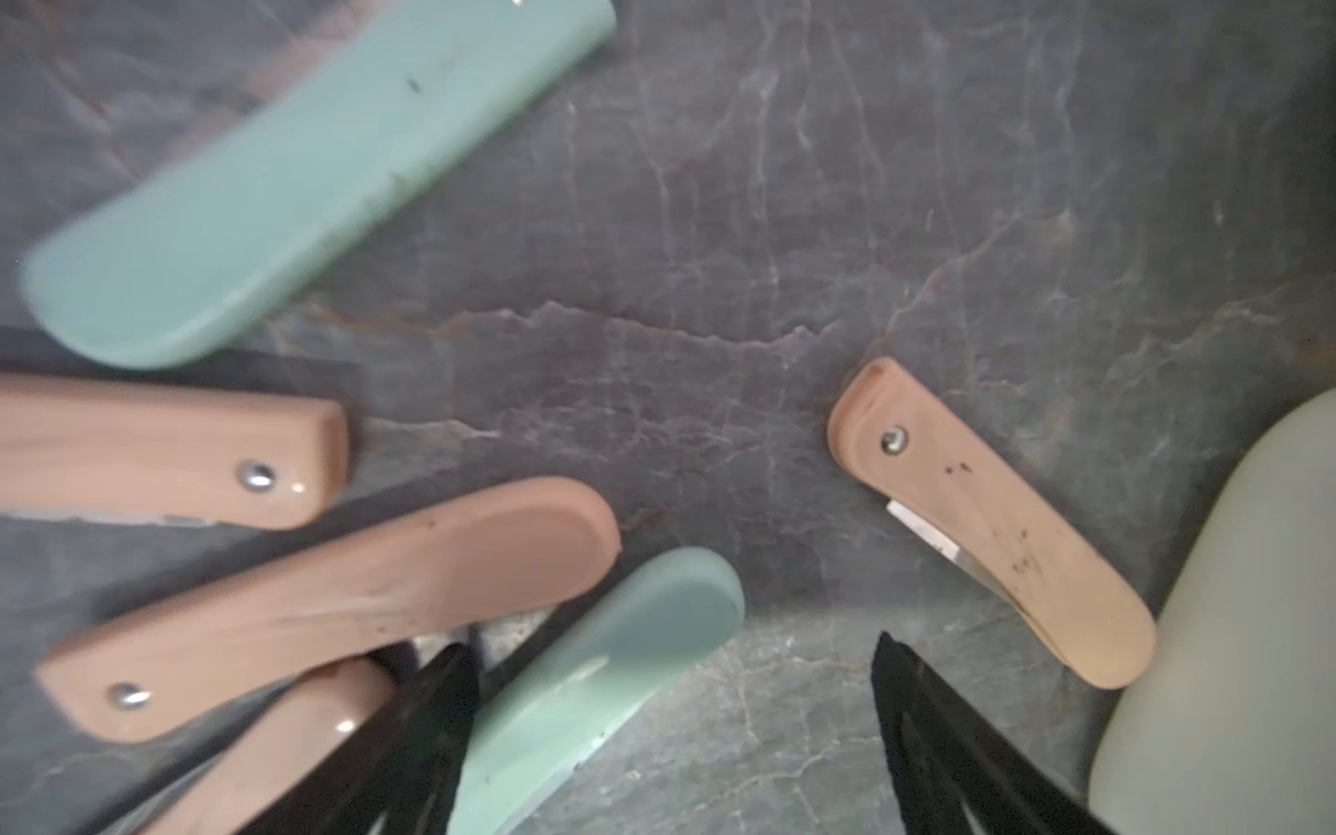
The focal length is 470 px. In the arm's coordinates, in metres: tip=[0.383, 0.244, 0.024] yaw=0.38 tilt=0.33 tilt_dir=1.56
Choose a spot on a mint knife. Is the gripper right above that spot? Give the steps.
Mint knife: pixel (600, 651)
Spot straight below the gripper: (670, 672)
Error right in the image ≈ -0.014 m
Error up in the image ≈ 0.006 m
Image right, in the arm's axes = (cos(yaw), sin(yaw)) = (cos(0.38), sin(0.38)) = (0.929, 0.371)
Image up, in the arm's axes = (-sin(yaw), cos(yaw)) = (-0.371, 0.929)
Move = error right × image right + error up × image up = -0.014 × (0.929, 0.371) + 0.006 × (-0.371, 0.929) = (-0.015, 0.000) m
Goal = tip + move = (0.383, 0.244) + (-0.015, 0.000) = (0.368, 0.244) m
Length of the move = √((-0.015)² + 0.000²) = 0.015 m
Lined up (within 0.02 m)? 0.015 < 0.02, so yes
